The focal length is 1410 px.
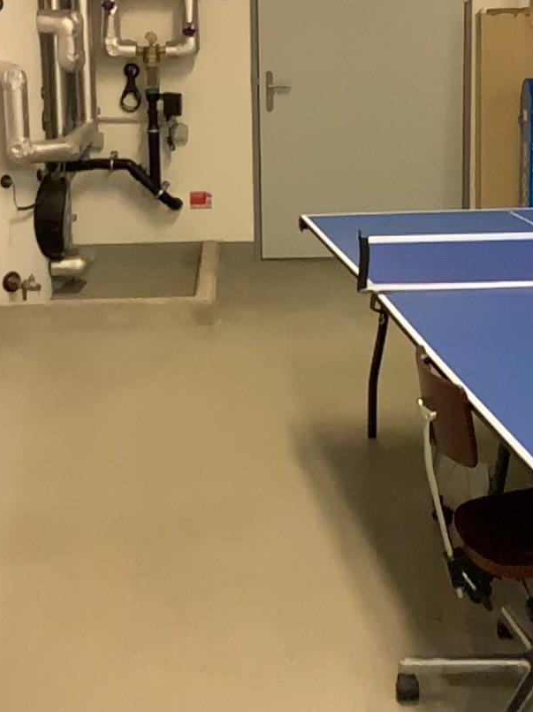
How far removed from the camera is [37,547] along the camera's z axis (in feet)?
13.1

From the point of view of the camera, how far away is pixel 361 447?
15.5 ft

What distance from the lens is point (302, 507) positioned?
13.9 feet

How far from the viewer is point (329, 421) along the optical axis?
4985 millimetres

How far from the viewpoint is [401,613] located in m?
3.57

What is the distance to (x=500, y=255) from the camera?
3726 millimetres
